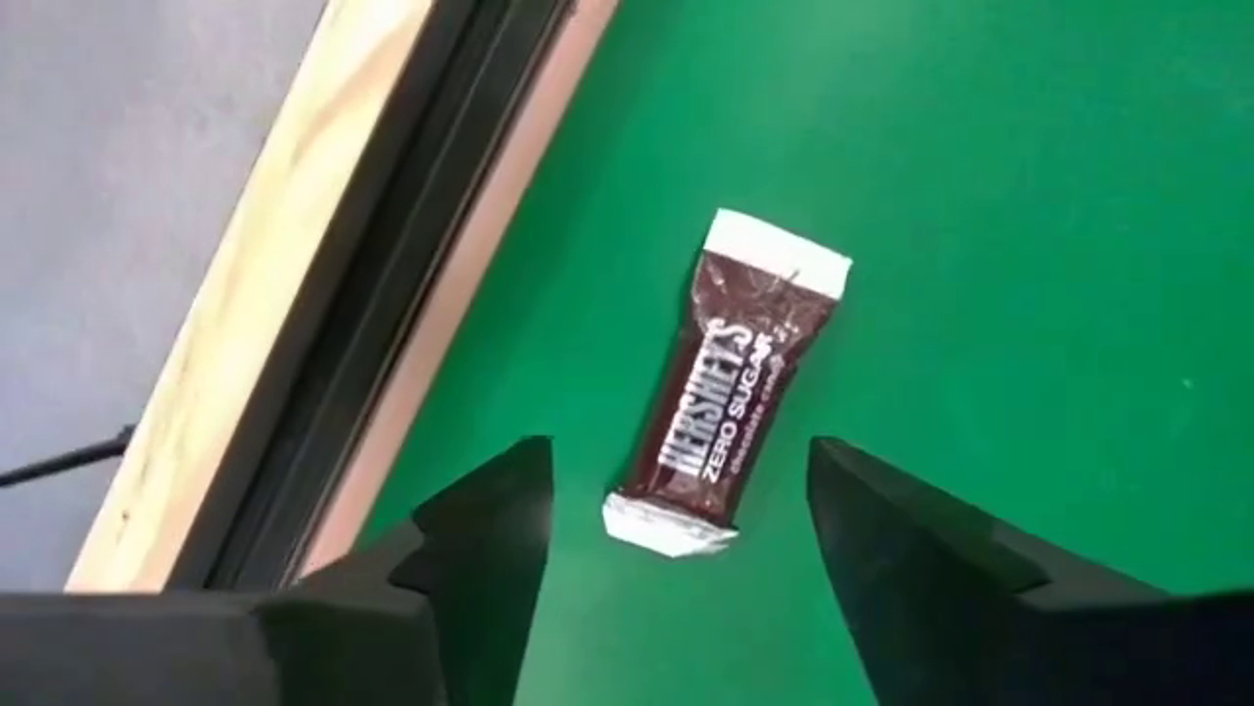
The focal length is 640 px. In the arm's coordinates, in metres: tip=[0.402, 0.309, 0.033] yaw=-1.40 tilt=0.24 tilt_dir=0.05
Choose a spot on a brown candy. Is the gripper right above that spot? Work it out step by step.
Brown candy: pixel (723, 383)
Where the gripper would land: (674, 432)
Gap right in the picture ≈ 0.010 m
Gap up in the picture ≈ 0.010 m
Picture right, in the arm's axes = (cos(yaw), sin(yaw)) = (cos(-1.40), sin(-1.40)) = (0.170, -0.985)
Picture up, in the arm's axes = (-sin(yaw), cos(yaw)) = (0.985, 0.170)
Move = gap right × picture right + gap up × picture up = 0.010 × (0.170, -0.985) + 0.010 × (0.985, 0.170) = (0.012, -0.008) m
New position = tip + move = (0.402, 0.309) + (0.012, -0.008) = (0.414, 0.301) m
Distance to move = √(0.012² + (-0.008)²) = 0.014 m
Lined up (within 0.02 m)? 0.014 < 0.02, so yes
